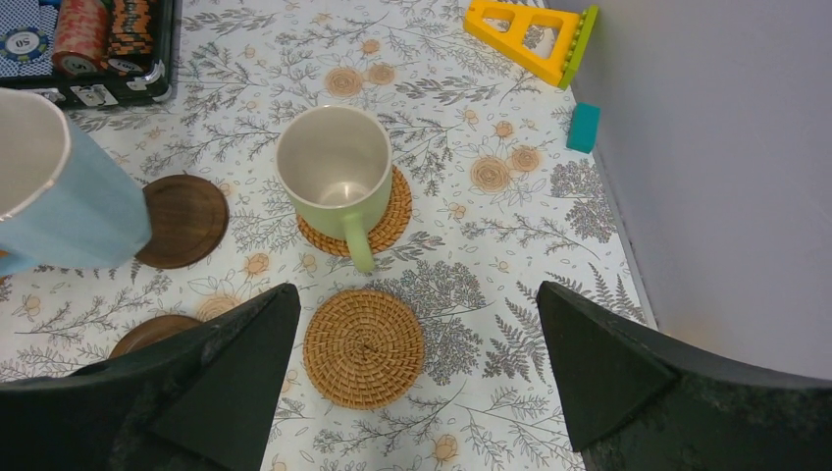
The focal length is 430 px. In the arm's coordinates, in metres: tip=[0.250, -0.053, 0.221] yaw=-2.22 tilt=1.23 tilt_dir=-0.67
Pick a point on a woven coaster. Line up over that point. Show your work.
Woven coaster: pixel (365, 340)
Spot straight below the gripper: (405, 351)
Offset right in the picture ≈ -0.034 m
Offset up in the picture ≈ 0.008 m
Picture right, in the arm's axes = (cos(yaw), sin(yaw)) = (cos(-2.22), sin(-2.22)) = (-0.605, -0.797)
Picture up, in the arm's axes = (-sin(yaw), cos(yaw)) = (0.797, -0.605)
Move = offset right × picture right + offset up × picture up = -0.034 × (-0.605, -0.797) + 0.008 × (0.797, -0.605) = (0.027, 0.022) m
New position = tip + move = (0.250, -0.053) + (0.027, 0.022) = (0.277, -0.031) m
Distance to move = √(0.027² + 0.022²) = 0.035 m
Already lined up (within 0.02 m)? 0.035 ≥ 0.02, so no
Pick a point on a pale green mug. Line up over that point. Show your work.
Pale green mug: pixel (334, 142)
Spot straight below the gripper: (405, 351)
Offset right in the picture ≈ -0.059 m
Offset up in the picture ≈ 0.150 m
Picture right, in the arm's axes = (cos(yaw), sin(yaw)) = (cos(-2.22), sin(-2.22)) = (-0.605, -0.797)
Picture up, in the arm's axes = (-sin(yaw), cos(yaw)) = (0.797, -0.605)
Move = offset right × picture right + offset up × picture up = -0.059 × (-0.605, -0.797) + 0.150 × (0.797, -0.605) = (0.155, -0.044) m
New position = tip + move = (0.250, -0.053) + (0.155, -0.044) = (0.405, -0.097) m
Distance to move = √(0.155² + (-0.044)²) = 0.161 m
Already lined up (within 0.02 m)? 0.161 ≥ 0.02, so no
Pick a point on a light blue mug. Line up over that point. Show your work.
Light blue mug: pixel (74, 210)
Spot straight below the gripper: (405, 351)
Offset right in the picture ≈ -0.192 m
Offset up in the picture ≈ 0.065 m
Picture right, in the arm's axes = (cos(yaw), sin(yaw)) = (cos(-2.22), sin(-2.22)) = (-0.605, -0.797)
Picture up, in the arm's axes = (-sin(yaw), cos(yaw)) = (0.797, -0.605)
Move = offset right × picture right + offset up × picture up = -0.192 × (-0.605, -0.797) + 0.065 × (0.797, -0.605) = (0.168, 0.114) m
New position = tip + move = (0.250, -0.053) + (0.168, 0.114) = (0.418, 0.061) m
Distance to move = √(0.168² + 0.114²) = 0.203 m
Already lined up (within 0.02 m)? 0.203 ≥ 0.02, so no
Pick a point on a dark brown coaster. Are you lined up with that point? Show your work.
Dark brown coaster: pixel (185, 201)
Spot straight below the gripper: (405, 351)
Offset right in the picture ≈ -0.201 m
Offset up in the picture ≈ 0.130 m
Picture right, in the arm's axes = (cos(yaw), sin(yaw)) = (cos(-2.22), sin(-2.22)) = (-0.605, -0.797)
Picture up, in the arm's axes = (-sin(yaw), cos(yaw)) = (0.797, -0.605)
Move = offset right × picture right + offset up × picture up = -0.201 × (-0.605, -0.797) + 0.130 × (0.797, -0.605) = (0.225, 0.082) m
New position = tip + move = (0.250, -0.053) + (0.225, 0.082) = (0.475, 0.029) m
Distance to move = √(0.225² + 0.082²) = 0.239 m
Lined up (within 0.02 m)? 0.239 ≥ 0.02, so no
